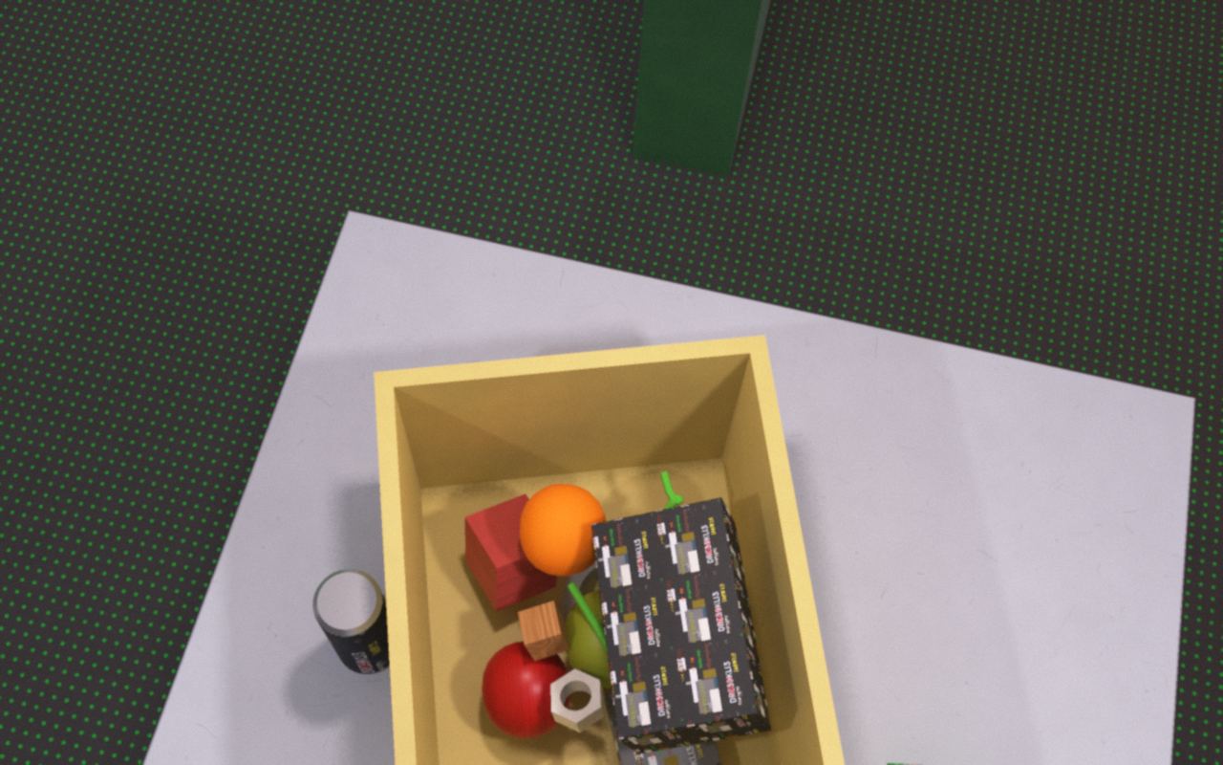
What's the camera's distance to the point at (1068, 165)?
Roughly 2.3 m.
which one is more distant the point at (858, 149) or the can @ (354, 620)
The point at (858, 149).
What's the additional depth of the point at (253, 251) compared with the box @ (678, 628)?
Roughly 1.1 m.
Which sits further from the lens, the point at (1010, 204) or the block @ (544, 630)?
The point at (1010, 204).
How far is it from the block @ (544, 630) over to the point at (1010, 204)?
Roughly 1.4 m.
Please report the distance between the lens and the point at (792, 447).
Roughly 1.3 m.
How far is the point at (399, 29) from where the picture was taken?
Roughly 2.3 m.
